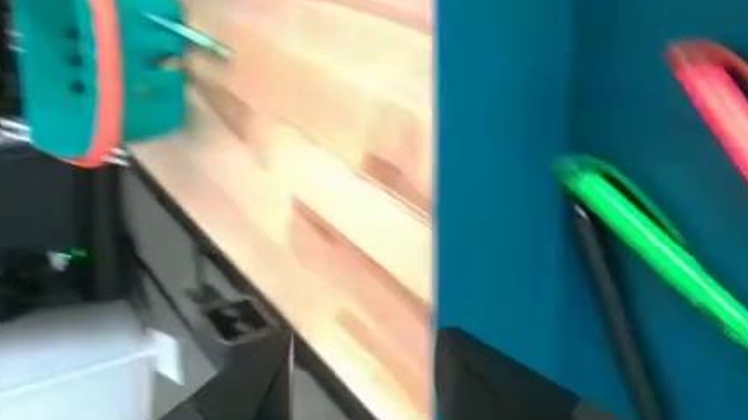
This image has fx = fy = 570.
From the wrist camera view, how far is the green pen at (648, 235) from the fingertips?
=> 5.8 inches
